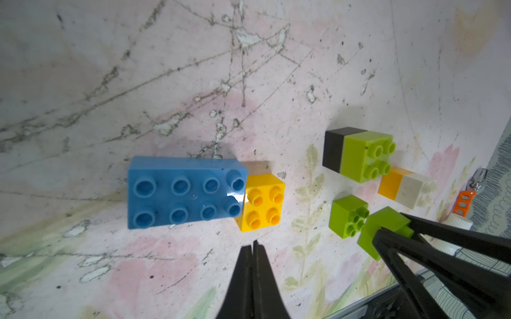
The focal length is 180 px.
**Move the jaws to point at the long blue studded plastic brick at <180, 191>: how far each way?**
Adjust 0.037 metres left and 0.030 metres up.

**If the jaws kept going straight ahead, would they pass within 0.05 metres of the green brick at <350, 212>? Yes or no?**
no

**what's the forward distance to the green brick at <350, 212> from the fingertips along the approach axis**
Close to 0.068 metres.

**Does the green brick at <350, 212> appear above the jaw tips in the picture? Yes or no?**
Yes.

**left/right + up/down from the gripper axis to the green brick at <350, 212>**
Shift 0.095 metres right and 0.035 metres down.

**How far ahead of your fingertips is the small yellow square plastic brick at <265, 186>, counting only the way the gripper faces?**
Roughly 0.036 metres.

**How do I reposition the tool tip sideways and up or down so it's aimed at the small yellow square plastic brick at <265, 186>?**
You'd go 0.009 metres right and 0.016 metres up.

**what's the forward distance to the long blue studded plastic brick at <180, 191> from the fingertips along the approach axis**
Roughly 0.013 metres.

